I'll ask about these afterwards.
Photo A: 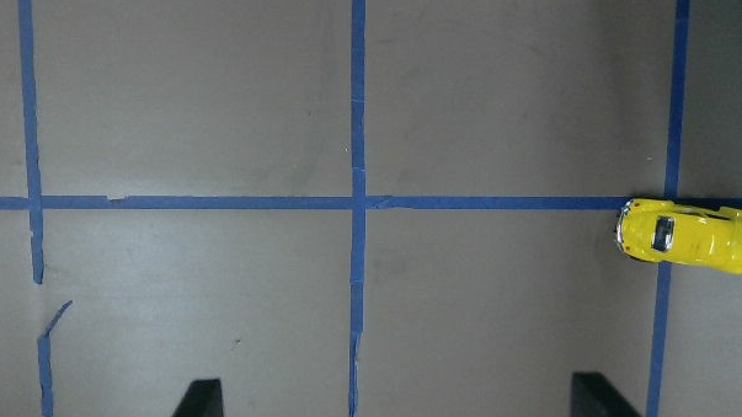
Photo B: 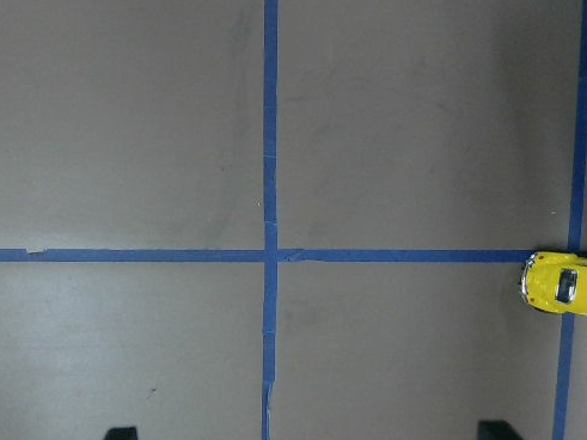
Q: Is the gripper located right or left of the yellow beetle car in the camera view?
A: left
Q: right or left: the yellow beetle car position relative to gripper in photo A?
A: right
